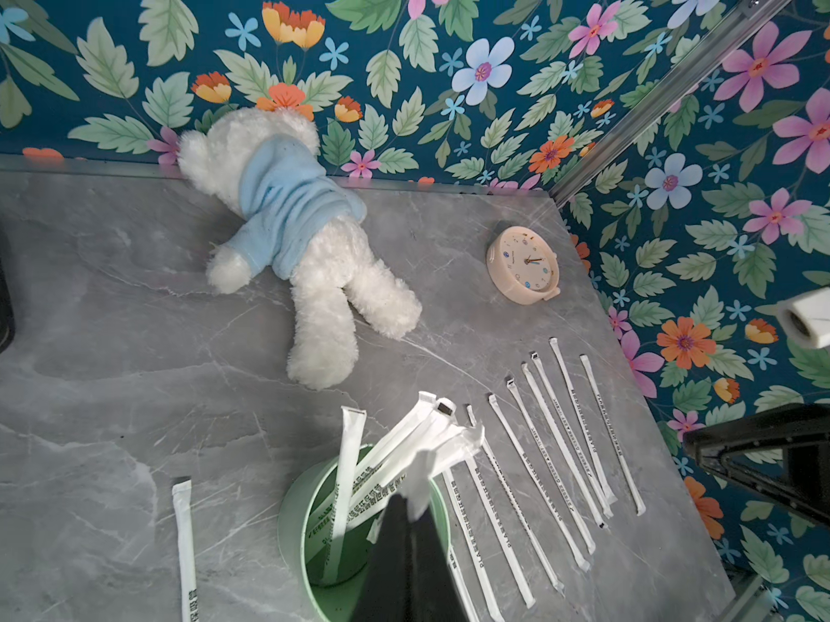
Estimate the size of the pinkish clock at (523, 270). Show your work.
True span ≈ 13.2 cm
Opposite edges: (512, 226), (532, 303)
Span in pixels = √((532 − 512)² + (303 − 226)²) = 80 px
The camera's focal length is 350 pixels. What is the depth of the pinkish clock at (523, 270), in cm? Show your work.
Depth = focal length × true span / span in pixels = 350 × 13.2 / 80 = 57.8 cm
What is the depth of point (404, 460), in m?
0.24
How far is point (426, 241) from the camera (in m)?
0.56
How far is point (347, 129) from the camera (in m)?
0.47
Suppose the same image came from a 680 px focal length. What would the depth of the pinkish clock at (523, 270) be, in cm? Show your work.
Depth = focal length × true span / span in pixels = 680 × 13.2 / 80 = 112.2 cm
